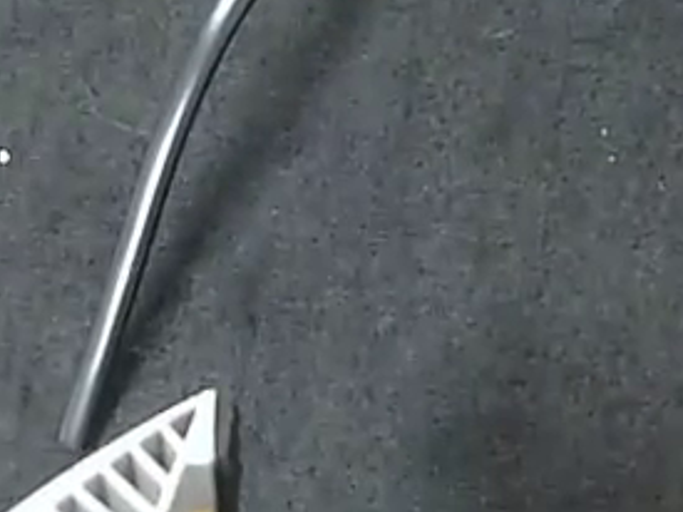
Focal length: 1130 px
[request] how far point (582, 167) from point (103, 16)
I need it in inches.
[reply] 3.2 in
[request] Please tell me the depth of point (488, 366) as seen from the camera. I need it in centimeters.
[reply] 16.5 cm
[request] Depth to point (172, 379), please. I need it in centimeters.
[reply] 17.2 cm
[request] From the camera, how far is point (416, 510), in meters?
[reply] 0.163 m
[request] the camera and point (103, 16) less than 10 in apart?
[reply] yes
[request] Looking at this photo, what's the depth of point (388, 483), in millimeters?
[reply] 164 mm
